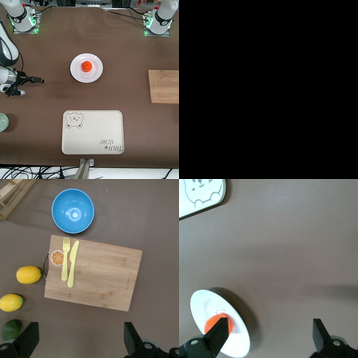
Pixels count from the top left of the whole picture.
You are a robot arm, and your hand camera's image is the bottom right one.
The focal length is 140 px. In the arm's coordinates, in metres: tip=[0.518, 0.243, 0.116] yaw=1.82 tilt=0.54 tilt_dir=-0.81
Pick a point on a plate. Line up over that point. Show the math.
Plate: pixel (237, 343)
Going straight down, the gripper lands at: (305, 279)
Gap right in the picture ≈ -0.182 m
Gap up in the picture ≈ -0.231 m
Picture right, in the arm's axes = (cos(yaw), sin(yaw)) = (cos(1.82), sin(1.82)) = (-0.247, 0.969)
Picture up, in the arm's axes = (-sin(yaw), cos(yaw)) = (-0.969, -0.247)
Move = gap right · picture right + gap up · picture up = -0.182 · (-0.247, 0.969) + (-0.231) · (-0.969, -0.247) = (0.269, -0.119) m
Goal = tip + move = (0.518, 0.243) + (0.269, -0.119) = (0.787, 0.124) m
Distance to move = √(0.269² + (-0.119)²) = 0.294 m
Lined up before the move (within 0.02 m)? 0.294 ≥ 0.02, so no
